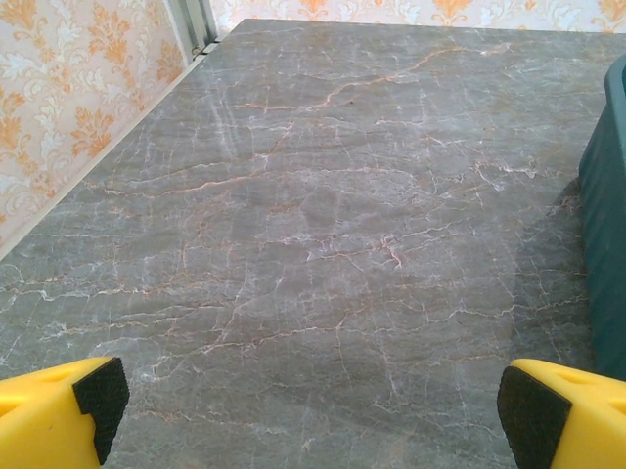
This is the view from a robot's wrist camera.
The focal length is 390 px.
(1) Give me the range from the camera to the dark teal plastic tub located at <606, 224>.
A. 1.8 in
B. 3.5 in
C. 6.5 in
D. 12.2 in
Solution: C. 6.5 in
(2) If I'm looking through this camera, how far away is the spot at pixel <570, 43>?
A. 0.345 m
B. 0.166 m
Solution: A. 0.345 m
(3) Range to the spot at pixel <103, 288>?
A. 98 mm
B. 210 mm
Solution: B. 210 mm
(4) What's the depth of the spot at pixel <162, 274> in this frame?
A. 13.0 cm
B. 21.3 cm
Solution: B. 21.3 cm
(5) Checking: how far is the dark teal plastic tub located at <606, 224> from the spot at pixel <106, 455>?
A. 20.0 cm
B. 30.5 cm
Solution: A. 20.0 cm
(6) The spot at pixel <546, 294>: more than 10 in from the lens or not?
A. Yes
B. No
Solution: B. No
